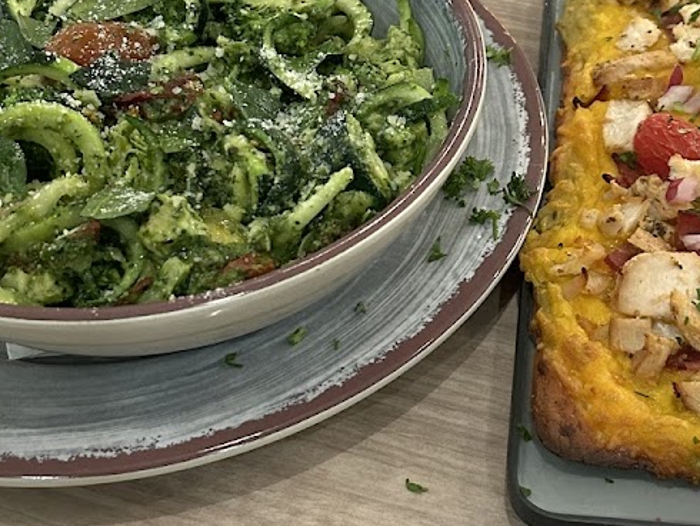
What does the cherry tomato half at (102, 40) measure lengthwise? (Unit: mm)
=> I make the cherry tomato half at (102, 40) about 32 millimeters.
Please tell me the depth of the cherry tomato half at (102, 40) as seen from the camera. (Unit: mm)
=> I'd say 496 millimeters.
